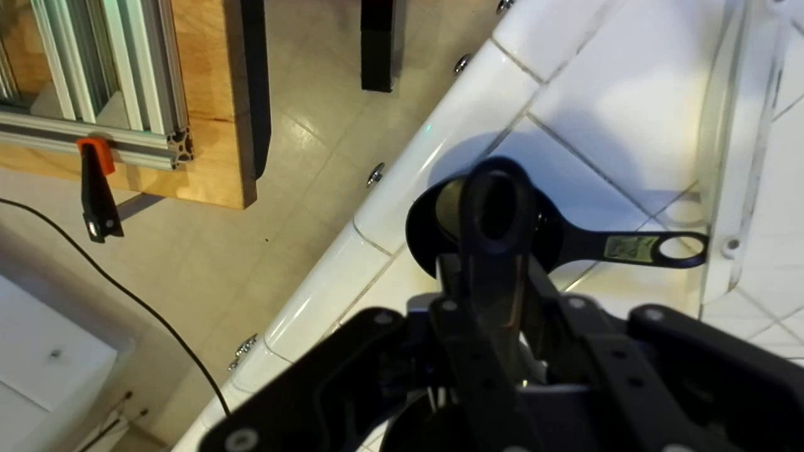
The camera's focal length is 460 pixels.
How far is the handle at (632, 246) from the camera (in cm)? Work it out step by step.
Actual span ≈ 1.9 cm
Edge pixels: (632, 264), (633, 232)
Span in pixels = √((633 - 632)² + (264 - 232)²) = 32 px
Distance = focal length × actual span / span in pixels = 460 × 1.9 / 32 = 27.3 cm
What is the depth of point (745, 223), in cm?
23.4
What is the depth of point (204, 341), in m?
1.83
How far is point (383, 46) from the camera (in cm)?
105.7
